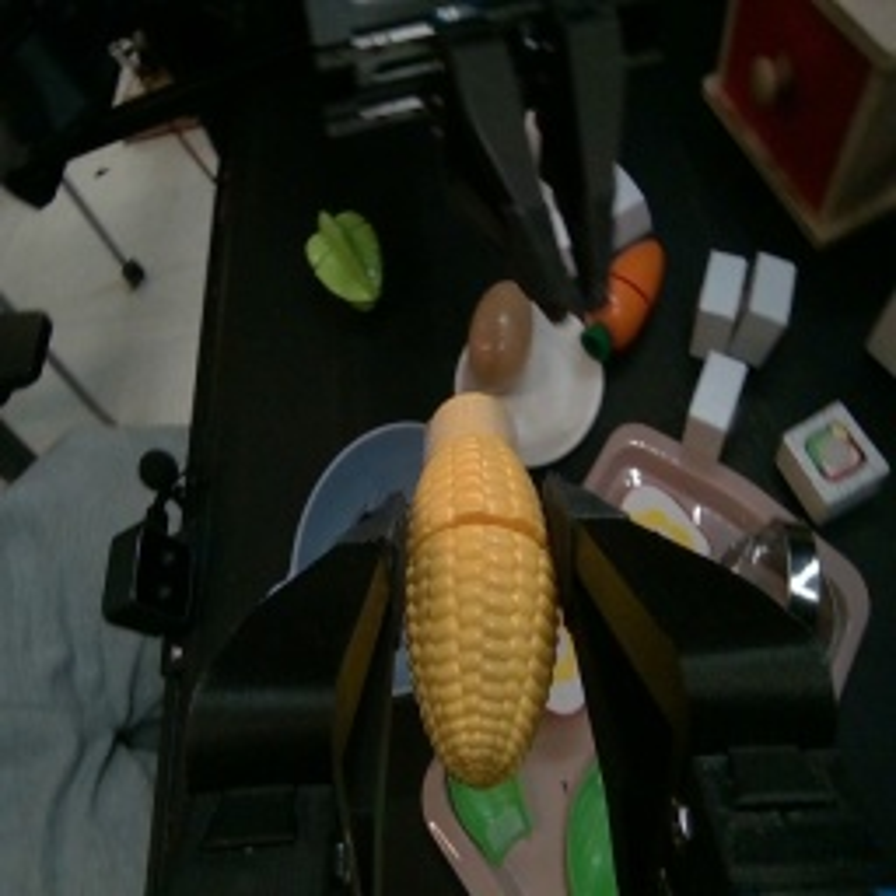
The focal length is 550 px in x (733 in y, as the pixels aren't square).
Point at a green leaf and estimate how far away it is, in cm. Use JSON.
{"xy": [344, 253], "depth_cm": 43.6}
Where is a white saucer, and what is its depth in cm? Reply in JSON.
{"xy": [554, 404], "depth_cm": 36.0}
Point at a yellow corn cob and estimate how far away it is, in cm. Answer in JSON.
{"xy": [481, 575], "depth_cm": 11.7}
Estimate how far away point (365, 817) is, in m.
0.10
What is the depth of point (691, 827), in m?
0.07
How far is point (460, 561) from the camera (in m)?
0.12
